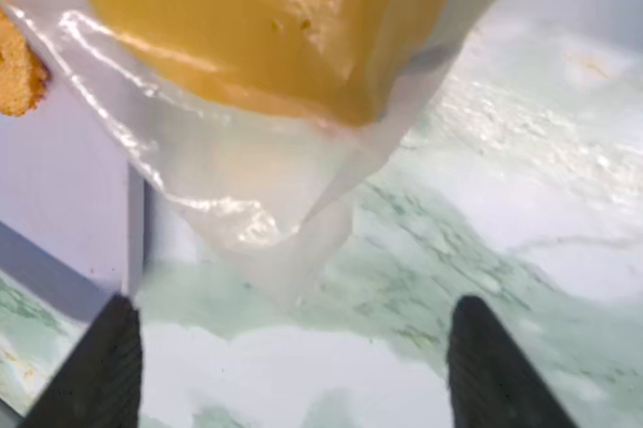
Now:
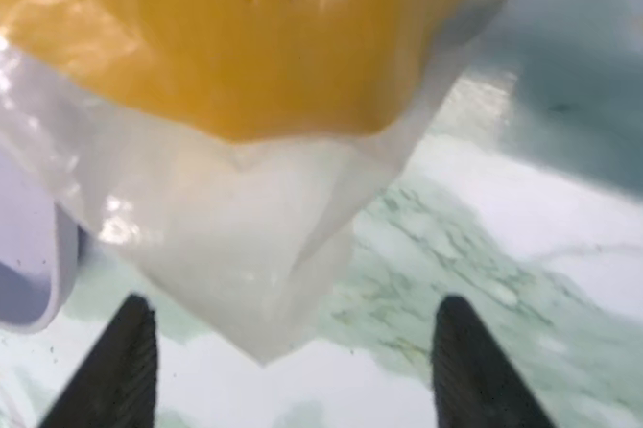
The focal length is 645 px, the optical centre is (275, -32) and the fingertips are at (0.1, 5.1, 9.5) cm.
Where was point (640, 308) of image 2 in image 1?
[595, 290]
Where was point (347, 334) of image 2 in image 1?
[366, 324]
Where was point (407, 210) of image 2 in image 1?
[411, 214]
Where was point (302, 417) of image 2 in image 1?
[331, 404]
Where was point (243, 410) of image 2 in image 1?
[280, 400]
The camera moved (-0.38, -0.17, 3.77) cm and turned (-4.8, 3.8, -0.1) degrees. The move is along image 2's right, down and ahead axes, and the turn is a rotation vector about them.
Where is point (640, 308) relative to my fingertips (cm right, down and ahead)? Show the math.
Match in image 1: (595, 290)
Lens distortion: small
Without the rotation = (595, 290) rotated by (4.8, -3.8, 0.1) degrees = (532, 217)
Parallax in x = 532 - 640 = -108 px
Pixels from centre = 532 - 275 = 257 px
Depth = (focal length × move right - pixels from centre × move ahead) / parallax = (645 × (-0.38) - 257 × 3.77) / (-108) = (-245.1 - 968.89) / (-108) = -1213.99 / (-108) = 11.2 cm
Right of the camera ≈ 6.3 cm
Down from the camera ≈ 5.5 cm
Offset = (right, down, depth) - fingertips = (6.3, 5.5, 11.2) - (0.1, 5.1, 9.5) = (6.2, 0.4, 1.7) cm
Between the fingers? no
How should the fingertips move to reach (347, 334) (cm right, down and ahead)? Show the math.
Match in image 1: (366, 324)
Lens distortion: small
Without the rotation = (366, 324) rotated by (4.8, -3.8, 0.1) degrees = (319, 254)
Parallax in y = 254 - 334 = -80 px
Pixels from centre = 254 - (-32) = 286 px
Depth = (focal length × move down - pixels from centre × move ahead) / parallax = (645 × (-0.17) - 286 × 3.77) / (-80) = (-109.65 - 1078.22) / (-80) = -1187.87 / (-80) = 14.8 cm
Right of the camera ≈ 1.6 cm
Down from the camera ≈ 7.8 cm
Offset = (right, down, depth) - fingertips = (1.6, 7.8, 14.8) - (0.1, 5.1, 9.5) = (1.5, 2.7, 5.3) cm
Between the fingers? no
